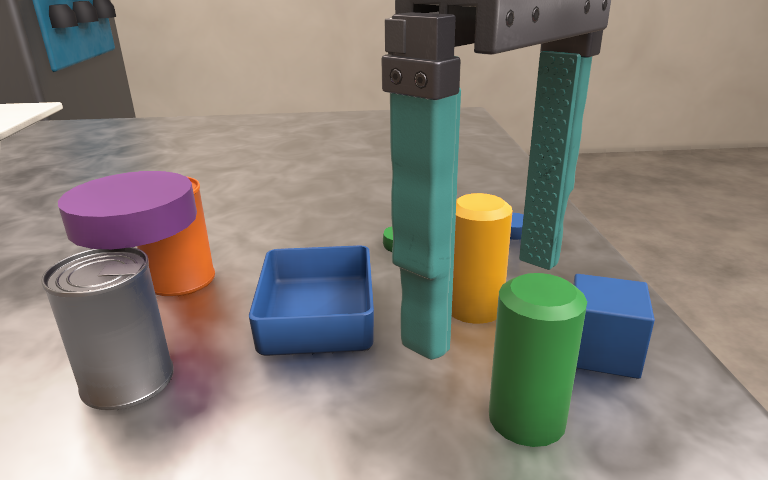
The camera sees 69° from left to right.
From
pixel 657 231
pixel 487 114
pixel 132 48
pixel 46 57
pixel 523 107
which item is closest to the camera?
pixel 487 114

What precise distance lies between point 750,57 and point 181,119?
343.8cm

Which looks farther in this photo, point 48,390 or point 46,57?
point 46,57

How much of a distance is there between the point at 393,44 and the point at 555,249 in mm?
143

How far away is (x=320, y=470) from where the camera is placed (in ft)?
1.05

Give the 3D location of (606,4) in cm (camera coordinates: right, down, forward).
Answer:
(8.2, -8.7, 20.7)

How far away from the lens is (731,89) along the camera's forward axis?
3331 mm

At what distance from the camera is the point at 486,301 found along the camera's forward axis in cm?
43.8

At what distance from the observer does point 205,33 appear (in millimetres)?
3029

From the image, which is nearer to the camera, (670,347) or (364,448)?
(364,448)

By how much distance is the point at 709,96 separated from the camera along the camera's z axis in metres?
3.34

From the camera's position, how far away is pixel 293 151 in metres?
0.86

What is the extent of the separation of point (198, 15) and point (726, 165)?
3.06 metres

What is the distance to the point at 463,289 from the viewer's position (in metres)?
0.44

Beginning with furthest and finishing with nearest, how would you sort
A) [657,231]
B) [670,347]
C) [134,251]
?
[657,231] > [670,347] > [134,251]

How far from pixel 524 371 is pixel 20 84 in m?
1.43

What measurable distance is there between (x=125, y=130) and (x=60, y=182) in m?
0.26

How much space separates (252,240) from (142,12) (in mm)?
2898

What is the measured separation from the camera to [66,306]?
1.091 ft

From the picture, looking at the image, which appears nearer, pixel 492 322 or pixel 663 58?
pixel 492 322

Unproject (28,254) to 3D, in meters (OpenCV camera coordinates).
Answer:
(-0.361, 0.015, 0.569)

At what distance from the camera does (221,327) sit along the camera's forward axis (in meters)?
0.45

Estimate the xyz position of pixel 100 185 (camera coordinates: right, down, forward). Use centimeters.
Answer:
(-21.2, -4.1, 41.8)
